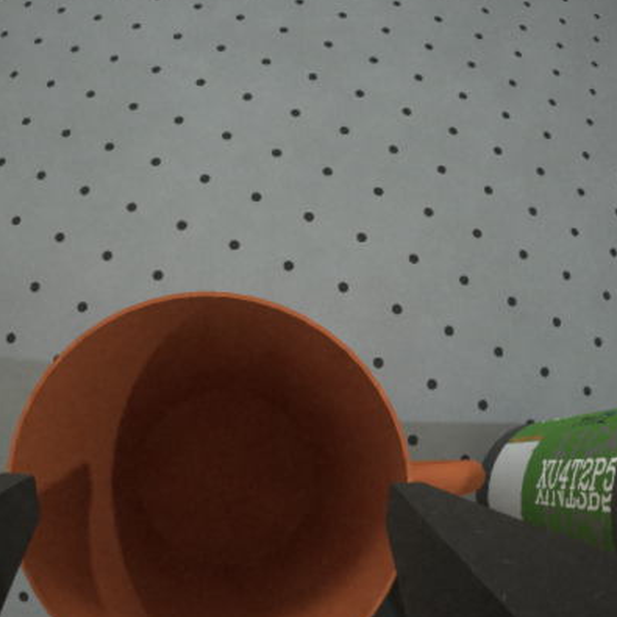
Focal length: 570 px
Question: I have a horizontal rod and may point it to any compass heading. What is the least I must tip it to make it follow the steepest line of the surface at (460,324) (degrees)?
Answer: 0°.

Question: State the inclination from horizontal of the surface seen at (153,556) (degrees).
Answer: 83°.

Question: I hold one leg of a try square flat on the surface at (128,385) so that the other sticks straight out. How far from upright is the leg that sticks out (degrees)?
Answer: 86°.

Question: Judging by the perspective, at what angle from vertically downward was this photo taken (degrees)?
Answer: 16°.

